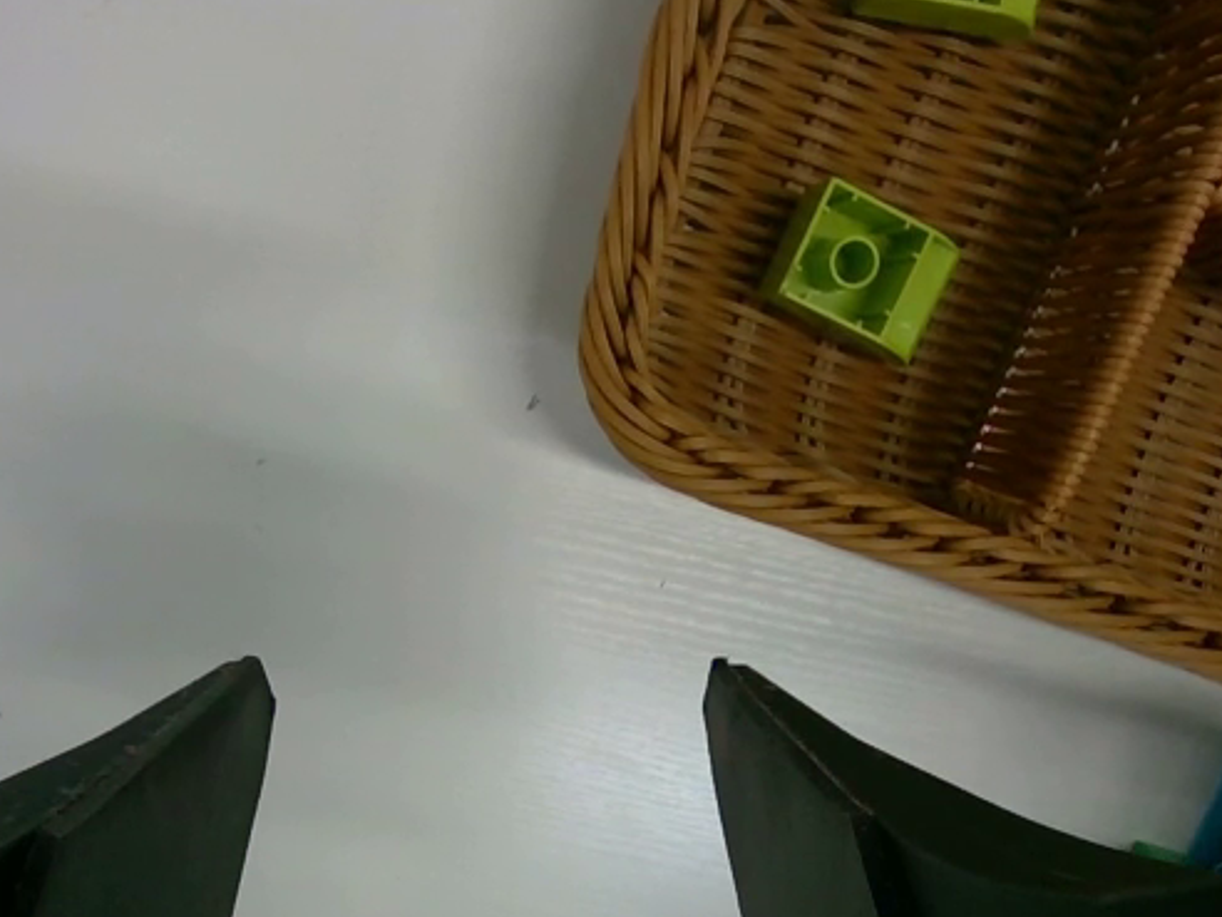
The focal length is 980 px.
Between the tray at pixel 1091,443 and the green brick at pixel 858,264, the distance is 0.07 m.
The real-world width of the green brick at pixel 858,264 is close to 0.05 m.
